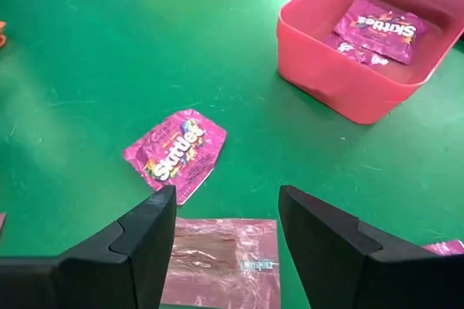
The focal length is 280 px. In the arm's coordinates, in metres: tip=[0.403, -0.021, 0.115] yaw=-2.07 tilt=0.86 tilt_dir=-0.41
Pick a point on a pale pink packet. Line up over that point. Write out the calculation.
Pale pink packet: at (223, 271)
Where the gripper would land: (239, 251)
Error right in the image ~ -0.012 m
Error up in the image ~ -0.014 m
Image right, in the arm's axes = (cos(yaw), sin(yaw)) = (cos(-2.07), sin(-2.07)) = (-0.479, -0.878)
Image up, in the arm's axes = (-sin(yaw), cos(yaw)) = (0.878, -0.479)
Move = error right * image right + error up * image up = -0.012 * (-0.479, -0.878) + (-0.014) * (0.878, -0.479) = (-0.007, 0.017) m
New position = tip + move = (0.403, -0.021) + (-0.007, 0.017) = (0.396, -0.004) m
Length of the move = sqrt((-0.007)**2 + 0.017**2) = 0.018 m
Lined up before moving (within 0.02 m)? 0.018 < 0.02, so yes
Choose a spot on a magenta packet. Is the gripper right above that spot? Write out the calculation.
Magenta packet: at (174, 154)
Where the gripper would land: (239, 251)
Error right in the image ~ -0.053 m
Error up in the image ~ 0.080 m
Image right, in the arm's axes = (cos(yaw), sin(yaw)) = (cos(-2.07), sin(-2.07)) = (-0.479, -0.878)
Image up, in the arm's axes = (-sin(yaw), cos(yaw)) = (0.878, -0.479)
Move = error right * image right + error up * image up = -0.053 * (-0.479, -0.878) + 0.080 * (0.878, -0.479) = (0.096, 0.008) m
New position = tip + move = (0.403, -0.021) + (0.096, 0.008) = (0.499, -0.013) m
Length of the move = sqrt(0.096**2 + 0.008**2) = 0.096 m
Lined up (within 0.02 m)? 0.096 >= 0.02, so no
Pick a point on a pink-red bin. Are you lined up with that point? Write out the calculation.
Pink-red bin: at (361, 90)
Where the gripper would land: (239, 251)
Error right in the image ~ 0.102 m
Error up in the image ~ 0.115 m
Image right, in the arm's axes = (cos(yaw), sin(yaw)) = (cos(-2.07), sin(-2.07)) = (-0.479, -0.878)
Image up, in the arm's axes = (-sin(yaw), cos(yaw)) = (0.878, -0.479)
Move = error right * image right + error up * image up = 0.102 * (-0.479, -0.878) + 0.115 * (0.878, -0.479) = (0.052, -0.145) m
New position = tip + move = (0.403, -0.021) + (0.052, -0.145) = (0.455, -0.166) m
Length of the move = sqrt(0.052**2 + (-0.145)**2) = 0.154 m
Lined up (within 0.02 m)? 0.154 >= 0.02, so no
